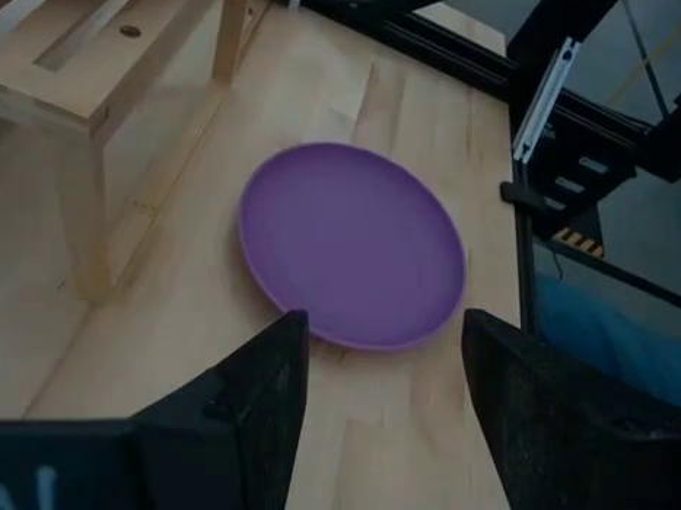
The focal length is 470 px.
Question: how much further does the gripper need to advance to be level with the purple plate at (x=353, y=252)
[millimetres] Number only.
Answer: 282

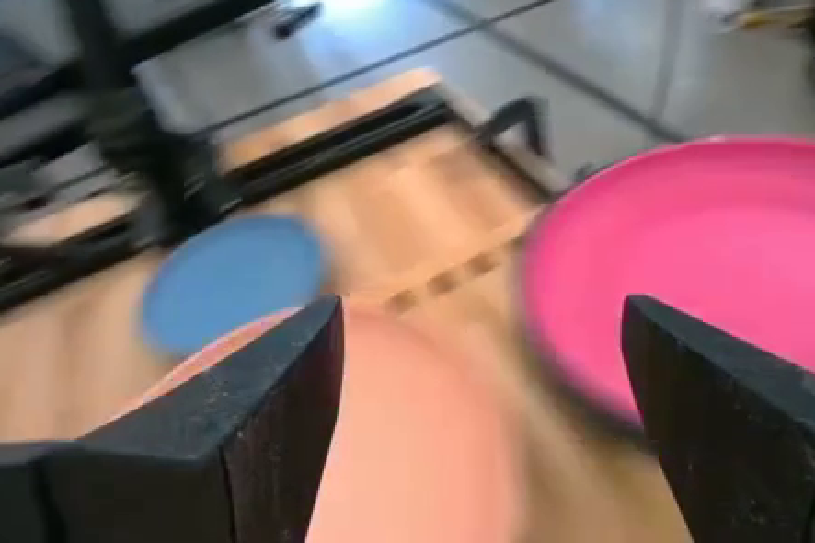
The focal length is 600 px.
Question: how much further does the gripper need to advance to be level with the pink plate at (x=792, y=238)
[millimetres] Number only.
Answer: 185

